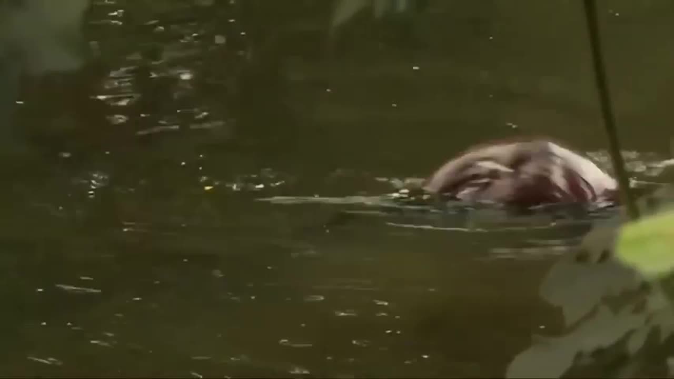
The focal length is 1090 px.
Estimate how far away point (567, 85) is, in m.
1.795
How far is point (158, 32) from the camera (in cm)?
186.0
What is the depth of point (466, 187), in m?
1.715
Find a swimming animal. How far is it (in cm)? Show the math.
Position in the image: (522, 175)
Endpoints: (430, 175), (615, 180)
Apparent size = sqrt((615 - 430)^2 + (180 - 175)^2) = 185 px
Real size: about 29.0 cm
Depth = focal length * real size / apparent size = 1090 * 29.0 / 185 = 170.9 cm
